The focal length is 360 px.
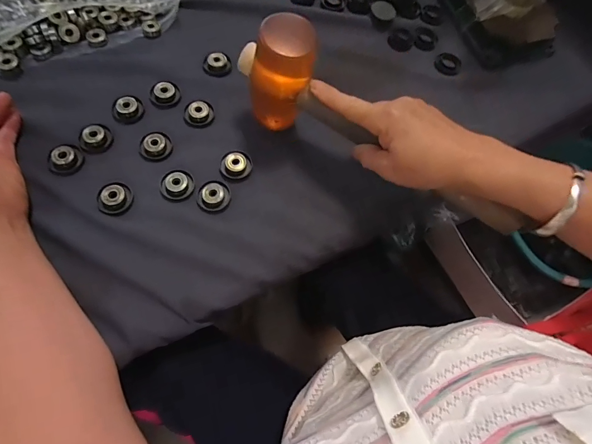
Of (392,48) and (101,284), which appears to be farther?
(392,48)

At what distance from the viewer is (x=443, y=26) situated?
502 millimetres

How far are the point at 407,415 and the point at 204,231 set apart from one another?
9.19 inches

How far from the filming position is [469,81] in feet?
1.556

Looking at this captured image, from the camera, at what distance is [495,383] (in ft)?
0.684

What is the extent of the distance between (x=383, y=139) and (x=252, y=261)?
0.533 ft

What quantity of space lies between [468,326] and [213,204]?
246mm

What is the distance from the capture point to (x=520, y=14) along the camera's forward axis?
46.8cm

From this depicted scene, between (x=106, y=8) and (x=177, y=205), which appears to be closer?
(x=177, y=205)

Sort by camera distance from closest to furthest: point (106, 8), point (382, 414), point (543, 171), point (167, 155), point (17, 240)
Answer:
point (382, 414) < point (543, 171) < point (17, 240) < point (167, 155) < point (106, 8)

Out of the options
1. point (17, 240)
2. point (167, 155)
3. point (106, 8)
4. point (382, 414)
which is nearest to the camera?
point (382, 414)

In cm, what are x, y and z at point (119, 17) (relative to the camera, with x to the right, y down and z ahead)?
(-21.5, -24.8, 44.1)

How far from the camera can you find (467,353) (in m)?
0.237

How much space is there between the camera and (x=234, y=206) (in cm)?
36.9

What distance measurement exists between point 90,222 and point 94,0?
0.287 meters

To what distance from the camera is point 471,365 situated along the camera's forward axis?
229mm

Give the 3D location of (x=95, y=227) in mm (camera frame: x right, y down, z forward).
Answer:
(-189, 6, 341)

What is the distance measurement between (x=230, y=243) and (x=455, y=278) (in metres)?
0.573

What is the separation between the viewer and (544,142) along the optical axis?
0.714 meters

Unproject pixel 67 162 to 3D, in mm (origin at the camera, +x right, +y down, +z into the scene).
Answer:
(-231, -60, 366)

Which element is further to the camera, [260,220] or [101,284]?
[260,220]

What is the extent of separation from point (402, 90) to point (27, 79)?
434 millimetres

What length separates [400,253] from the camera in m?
0.733
